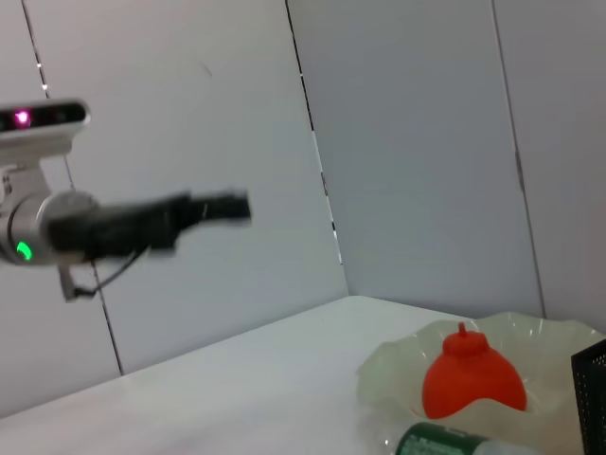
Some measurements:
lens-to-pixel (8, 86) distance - 0.78 m
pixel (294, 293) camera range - 1.01 m
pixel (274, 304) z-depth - 0.99 m
